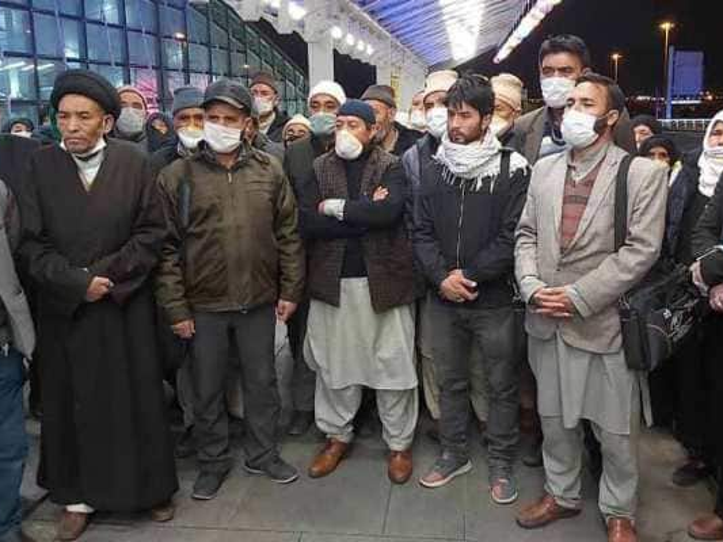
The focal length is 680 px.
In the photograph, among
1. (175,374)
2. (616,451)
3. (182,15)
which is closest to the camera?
(616,451)

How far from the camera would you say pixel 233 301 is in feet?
10.6

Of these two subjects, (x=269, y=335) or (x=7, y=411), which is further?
(x=269, y=335)

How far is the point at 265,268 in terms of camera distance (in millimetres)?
3290

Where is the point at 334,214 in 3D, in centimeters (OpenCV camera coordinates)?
(-13, -28, 334)

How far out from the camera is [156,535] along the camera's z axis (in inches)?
120

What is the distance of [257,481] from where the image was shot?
3.49 m

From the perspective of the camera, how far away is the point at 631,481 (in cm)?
279

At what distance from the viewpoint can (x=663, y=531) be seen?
116 inches

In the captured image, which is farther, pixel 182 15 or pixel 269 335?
pixel 182 15

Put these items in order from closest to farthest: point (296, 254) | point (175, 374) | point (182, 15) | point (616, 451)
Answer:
point (616, 451), point (296, 254), point (175, 374), point (182, 15)

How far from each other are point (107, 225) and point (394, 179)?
4.41 ft

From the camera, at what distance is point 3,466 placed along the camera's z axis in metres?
2.83

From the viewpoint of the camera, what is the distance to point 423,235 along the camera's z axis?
3.24 metres

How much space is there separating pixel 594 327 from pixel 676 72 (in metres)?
26.6

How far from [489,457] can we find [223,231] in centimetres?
170

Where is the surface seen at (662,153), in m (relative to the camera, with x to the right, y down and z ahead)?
(2.14, -0.83, 4.76)

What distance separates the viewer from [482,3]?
1912 centimetres

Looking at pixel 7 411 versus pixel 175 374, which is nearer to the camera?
pixel 7 411

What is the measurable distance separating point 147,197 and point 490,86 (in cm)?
164

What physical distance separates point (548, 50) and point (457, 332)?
59.8 inches

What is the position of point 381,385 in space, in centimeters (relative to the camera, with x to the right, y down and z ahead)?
(11, 59, 348)

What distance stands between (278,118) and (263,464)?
2.78 metres
